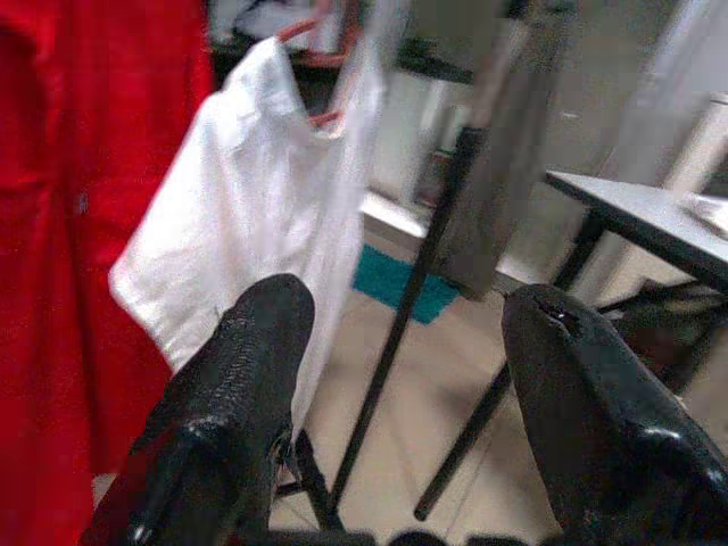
nearer the camera? the point at x=322, y=131 or the point at x=596, y=357
A. the point at x=596, y=357 B. the point at x=322, y=131
Answer: A. the point at x=596, y=357
Note to self: check how much farther the point at x=93, y=311 is from the camera than the point at x=231, y=124.
A. 140 mm B. 74 mm C. 39 mm
Answer: A. 140 mm
Compare the depth of the point at x=30, y=209 and the point at x=246, y=322; which is closer to the camera?
A. the point at x=246, y=322 B. the point at x=30, y=209
Answer: A. the point at x=246, y=322
Estimate how far from the lens the point at x=152, y=231 is.
A. 100 mm B. 316 mm C. 178 mm
Answer: B. 316 mm
If you stretched a string from the point at x=30, y=209 straight to the point at x=596, y=357, how long would it be?
A. 231 mm B. 412 mm C. 129 mm
Answer: B. 412 mm
